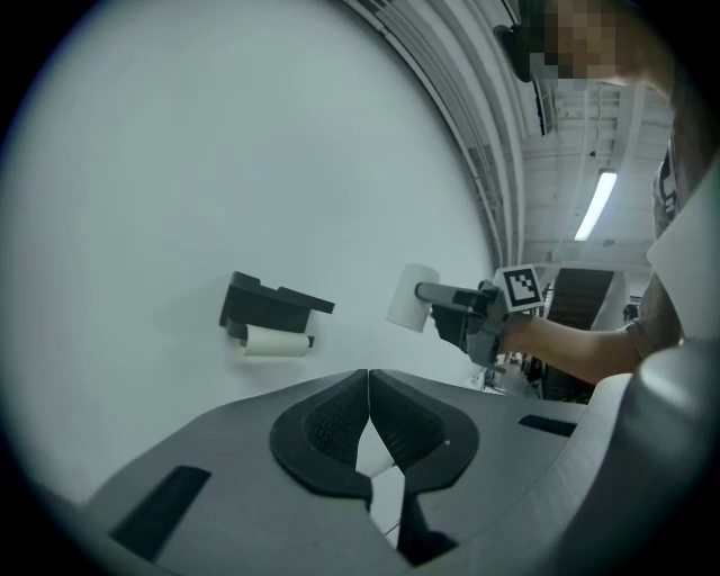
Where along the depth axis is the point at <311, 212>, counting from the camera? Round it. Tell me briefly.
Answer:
Roughly 34 centimetres from the viewpoint.
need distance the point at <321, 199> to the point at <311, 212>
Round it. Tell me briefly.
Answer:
~4 centimetres
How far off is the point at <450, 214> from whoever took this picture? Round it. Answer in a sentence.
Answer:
Its depth is about 97 centimetres.
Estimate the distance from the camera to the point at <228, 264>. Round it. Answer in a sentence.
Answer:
It's 24 centimetres away.
